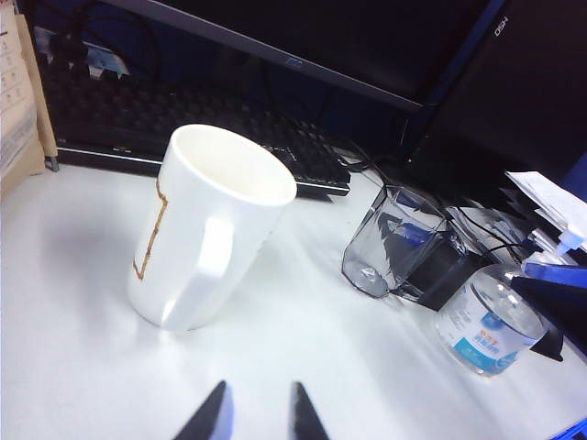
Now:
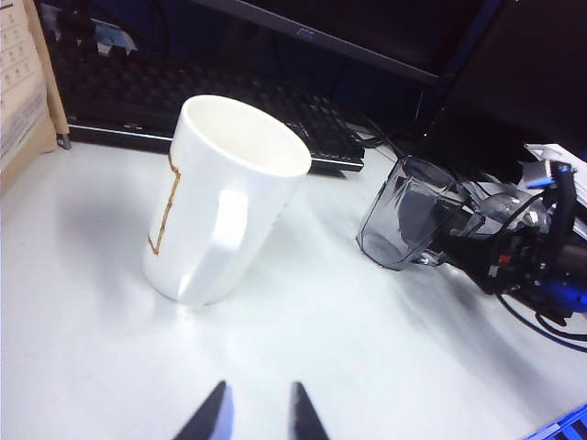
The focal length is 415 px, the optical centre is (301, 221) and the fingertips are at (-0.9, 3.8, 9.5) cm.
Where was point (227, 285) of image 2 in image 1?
[211, 310]
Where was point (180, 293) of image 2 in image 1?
[163, 319]
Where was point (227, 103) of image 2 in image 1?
[215, 132]
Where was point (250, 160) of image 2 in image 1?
[236, 190]
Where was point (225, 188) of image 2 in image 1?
[212, 216]
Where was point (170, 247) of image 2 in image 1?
[154, 273]
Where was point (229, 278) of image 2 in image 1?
[214, 303]
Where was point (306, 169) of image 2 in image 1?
[292, 197]
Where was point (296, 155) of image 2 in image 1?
[282, 184]
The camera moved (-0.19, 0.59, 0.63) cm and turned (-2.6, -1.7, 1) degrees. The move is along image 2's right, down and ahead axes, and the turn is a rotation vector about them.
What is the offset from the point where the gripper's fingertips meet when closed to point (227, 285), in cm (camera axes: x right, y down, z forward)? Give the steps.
Same point in image 1: (211, 310)
Lens distortion: small
With the camera's turn undone = (211, 310) rotated by (2.6, 1.7, -1) degrees = (226, 291)
Parallax in y = 291 - 285 = 6 px, too small to triangulate
Depth: about 29.1 cm
Right of the camera = (x - centre x) * depth / focal length = (227 - 301) * 29.1 / 415 = -5.2 cm
Down from the camera = (y - centre y) * depth / focal length = (285 - 221) * 29.1 / 415 = 4.5 cm
Offset = (right, down, depth) - fingertips = (-5.2, 4.5, 29.1) - (-0.9, 3.8, 9.5) = (-4.3, 0.7, 19.6) cm
Between the fingers? no
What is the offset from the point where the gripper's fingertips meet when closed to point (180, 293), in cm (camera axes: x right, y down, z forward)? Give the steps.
Same point in image 1: (163, 319)
Lens distortion: small
With the camera's turn undone = (163, 319) rotated by (2.6, 1.7, -1) degrees = (179, 301)
Parallax in y = 301 - 293 = 8 px, too small to triangulate
Depth: about 26.2 cm
Right of the camera = (x - centre x) * depth / focal length = (180 - 301) * 26.2 / 415 = -7.6 cm
Down from the camera = (y - centre y) * depth / focal length = (293 - 221) * 26.2 / 415 = 4.5 cm
Offset = (right, down, depth) - fingertips = (-7.6, 4.5, 26.2) - (-0.9, 3.8, 9.5) = (-6.7, 0.7, 16.7) cm
Between the fingers? no
